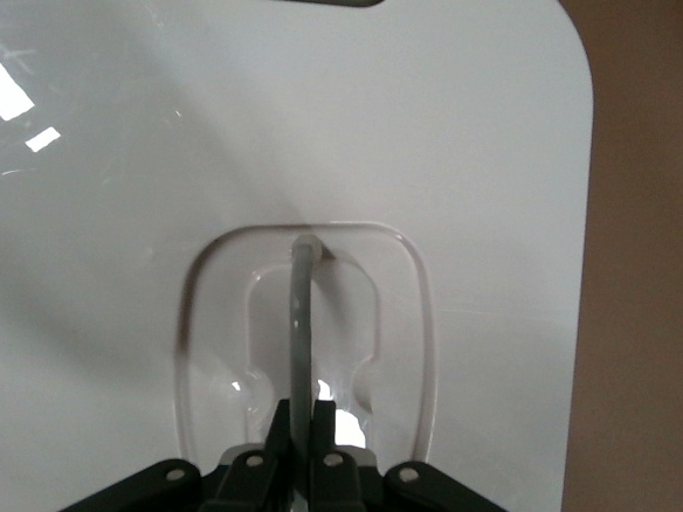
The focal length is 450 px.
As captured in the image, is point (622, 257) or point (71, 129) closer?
point (71, 129)

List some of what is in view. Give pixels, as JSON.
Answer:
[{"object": "thin clear handle", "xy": [297, 324]}]

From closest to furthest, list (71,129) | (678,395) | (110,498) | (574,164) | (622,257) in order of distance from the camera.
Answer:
(110,498) < (71,129) < (574,164) < (622,257) < (678,395)

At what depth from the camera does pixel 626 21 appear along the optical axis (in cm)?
43.8

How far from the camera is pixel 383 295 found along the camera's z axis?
0.540ft

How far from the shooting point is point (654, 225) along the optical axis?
479mm

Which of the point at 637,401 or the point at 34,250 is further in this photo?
the point at 637,401

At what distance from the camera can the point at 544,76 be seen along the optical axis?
6.30 inches

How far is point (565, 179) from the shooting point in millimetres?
167

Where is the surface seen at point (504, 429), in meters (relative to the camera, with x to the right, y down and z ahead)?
(0.065, 0.069, 0.178)

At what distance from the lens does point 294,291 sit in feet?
0.478

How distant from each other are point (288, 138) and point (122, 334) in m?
0.088

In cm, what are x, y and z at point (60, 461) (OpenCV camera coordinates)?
(-9.7, 7.1, 15.1)

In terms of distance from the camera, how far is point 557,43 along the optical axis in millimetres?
159

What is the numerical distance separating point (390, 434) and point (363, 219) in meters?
0.082

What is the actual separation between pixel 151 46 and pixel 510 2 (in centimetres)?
11.8

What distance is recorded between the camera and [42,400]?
0.491 feet

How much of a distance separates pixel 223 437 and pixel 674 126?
0.515 metres
